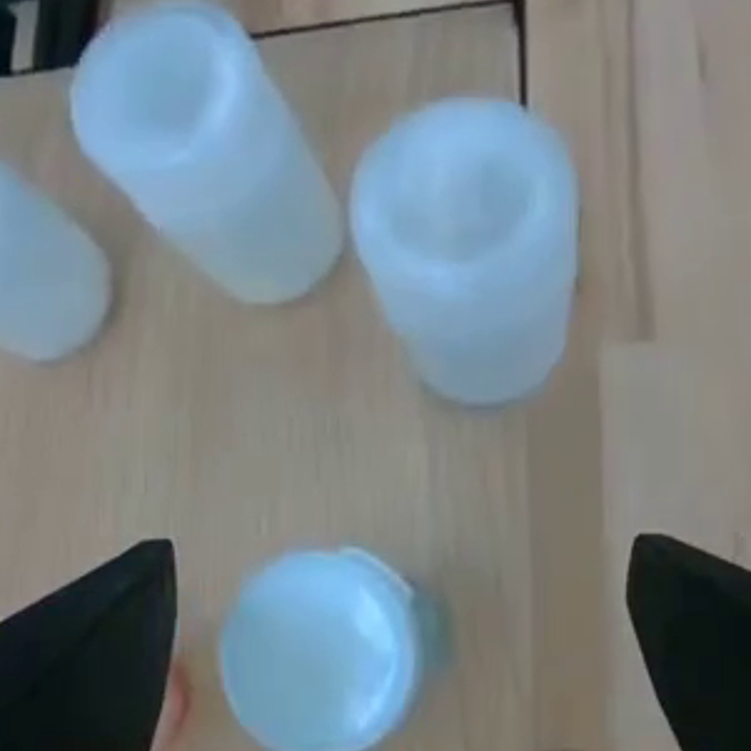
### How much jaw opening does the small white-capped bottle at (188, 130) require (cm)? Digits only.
3.1

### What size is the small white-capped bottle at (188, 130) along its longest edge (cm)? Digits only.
6.5

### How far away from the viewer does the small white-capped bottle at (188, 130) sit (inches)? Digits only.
5.0

